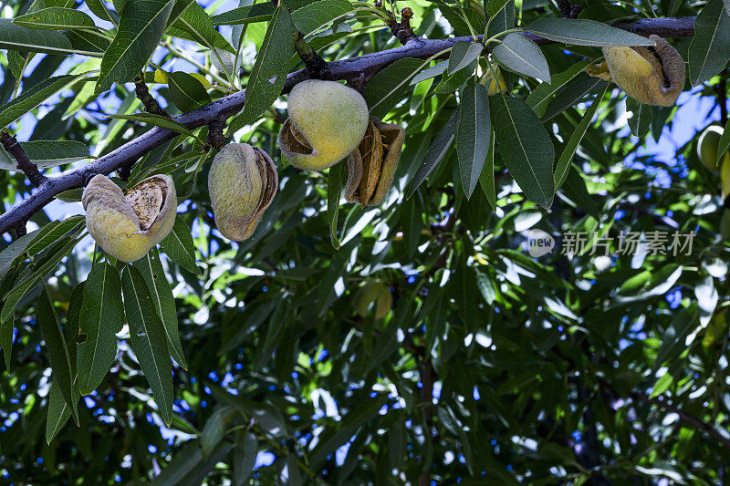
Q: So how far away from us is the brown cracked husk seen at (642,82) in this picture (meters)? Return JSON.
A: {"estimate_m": 0.479}
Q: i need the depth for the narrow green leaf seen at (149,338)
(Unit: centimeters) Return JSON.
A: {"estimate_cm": 52.5}
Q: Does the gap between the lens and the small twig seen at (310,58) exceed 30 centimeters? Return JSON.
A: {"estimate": true}
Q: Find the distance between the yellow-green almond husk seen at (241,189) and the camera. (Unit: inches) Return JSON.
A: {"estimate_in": 18.3}
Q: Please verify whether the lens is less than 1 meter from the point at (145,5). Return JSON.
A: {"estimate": true}
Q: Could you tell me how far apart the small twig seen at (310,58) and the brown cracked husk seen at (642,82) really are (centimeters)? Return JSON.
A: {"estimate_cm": 14.0}
